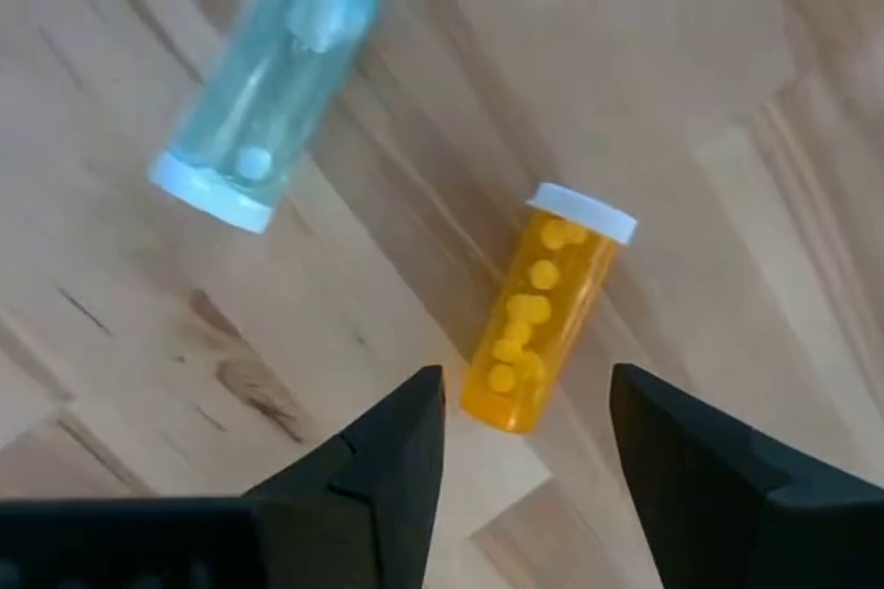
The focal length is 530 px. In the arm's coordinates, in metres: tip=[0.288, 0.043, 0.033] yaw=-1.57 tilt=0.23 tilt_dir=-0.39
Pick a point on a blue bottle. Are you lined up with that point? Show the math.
Blue bottle: at (274, 98)
Spot straight below the gripper: (522, 356)
Offset right in the image ~ -0.057 m
Offset up in the image ~ 0.061 m
Image right, in the arm's axes = (cos(yaw), sin(yaw)) = (cos(-1.57), sin(-1.57)) = (0.001, -1.000)
Image up, in the arm's axes = (-sin(yaw), cos(yaw)) = (1.000, 0.001)
Move = offset right * image right + offset up * image up = -0.057 * (0.001, -1.000) + 0.061 * (1.000, 0.001) = (0.061, 0.057) m
Goal = tip + move = (0.288, 0.043) + (0.061, 0.057) = (0.349, 0.100) m
Distance to move = sqrt(0.061**2 + 0.057**2) = 0.083 m
Lined up (within 0.02 m)? 0.083 >= 0.02, so no
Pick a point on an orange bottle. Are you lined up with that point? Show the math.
Orange bottle: at (537, 308)
Spot straight below the gripper: (522, 356)
Offset right in the image ~ 0.004 m
Offset up in the image ~ 0.012 m
Image right, in the arm's axes = (cos(yaw), sin(yaw)) = (cos(-1.57), sin(-1.57)) = (0.001, -1.000)
Image up, in the arm's axes = (-sin(yaw), cos(yaw)) = (1.000, 0.001)
Move = offset right * image right + offset up * image up = 0.004 * (0.001, -1.000) + 0.012 * (1.000, 0.001) = (0.012, -0.004) m
Goal = tip + move = (0.288, 0.043) + (0.012, -0.004) = (0.300, 0.039) m
Distance to move = sqrt(0.012**2 + (-0.004)**2) = 0.013 m
Lined up (within 0.02 m)? 0.013 < 0.02, so yes
